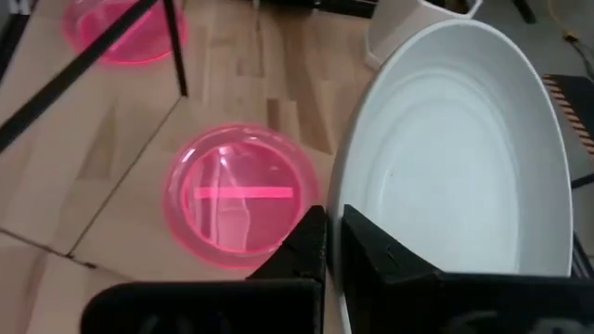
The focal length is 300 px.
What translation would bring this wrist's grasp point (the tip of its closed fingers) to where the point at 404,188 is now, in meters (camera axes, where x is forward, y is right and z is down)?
(0.042, 0.041, -0.008)

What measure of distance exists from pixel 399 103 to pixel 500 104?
81 mm

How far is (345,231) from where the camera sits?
0.281 ft

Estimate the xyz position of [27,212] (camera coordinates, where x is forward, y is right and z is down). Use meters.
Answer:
(0.301, -0.278, 0.046)

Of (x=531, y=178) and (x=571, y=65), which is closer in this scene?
(x=531, y=178)

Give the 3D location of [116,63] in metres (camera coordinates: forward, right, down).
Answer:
(0.406, -0.253, -0.142)

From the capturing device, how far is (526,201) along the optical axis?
7.60 inches

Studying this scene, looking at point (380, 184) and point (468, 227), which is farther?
point (468, 227)

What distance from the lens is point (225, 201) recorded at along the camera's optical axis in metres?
0.306

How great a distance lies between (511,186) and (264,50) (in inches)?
15.94

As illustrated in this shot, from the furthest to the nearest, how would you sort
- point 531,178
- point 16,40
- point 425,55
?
point 16,40, point 531,178, point 425,55

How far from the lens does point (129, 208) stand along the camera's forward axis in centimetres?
28.4

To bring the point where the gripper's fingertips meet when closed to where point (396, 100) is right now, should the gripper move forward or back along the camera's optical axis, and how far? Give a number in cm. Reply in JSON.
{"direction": "forward", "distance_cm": 3.3}

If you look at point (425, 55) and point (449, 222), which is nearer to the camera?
point (425, 55)

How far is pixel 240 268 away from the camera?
28.5 cm

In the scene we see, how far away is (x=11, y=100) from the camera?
0.348m

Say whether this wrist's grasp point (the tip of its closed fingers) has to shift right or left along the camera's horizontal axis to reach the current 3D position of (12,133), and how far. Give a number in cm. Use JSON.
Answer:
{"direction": "left", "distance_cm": 17.0}

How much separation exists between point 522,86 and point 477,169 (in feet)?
0.179

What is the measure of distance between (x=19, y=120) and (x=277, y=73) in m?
0.347

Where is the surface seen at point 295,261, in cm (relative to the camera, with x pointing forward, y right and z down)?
(6.6, -0.1, 2.1)

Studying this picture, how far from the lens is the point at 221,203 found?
1.000ft

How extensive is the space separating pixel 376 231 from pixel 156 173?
0.278m

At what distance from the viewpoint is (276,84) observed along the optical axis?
45.8 centimetres

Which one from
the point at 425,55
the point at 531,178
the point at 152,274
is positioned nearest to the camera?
the point at 425,55

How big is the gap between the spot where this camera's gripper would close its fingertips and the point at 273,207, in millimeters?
212

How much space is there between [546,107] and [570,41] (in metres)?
3.646

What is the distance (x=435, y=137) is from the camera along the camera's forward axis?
16.2 cm
